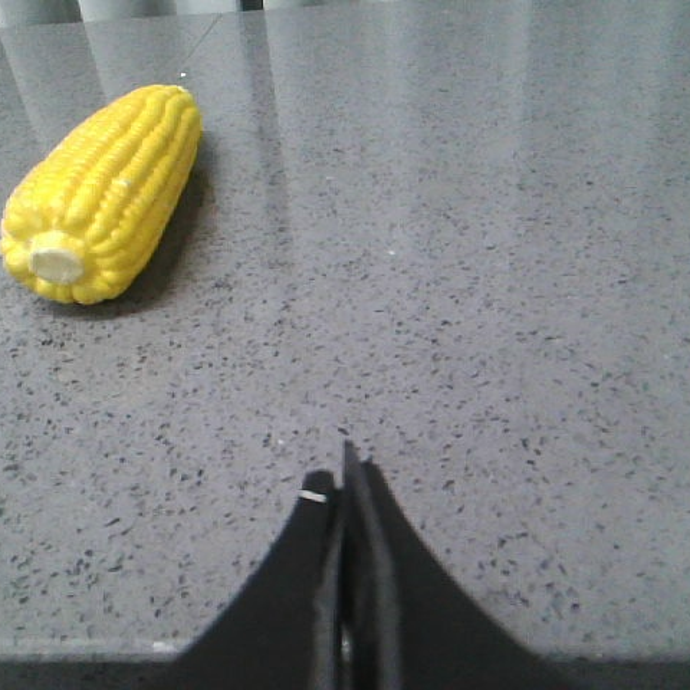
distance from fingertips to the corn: 170 mm
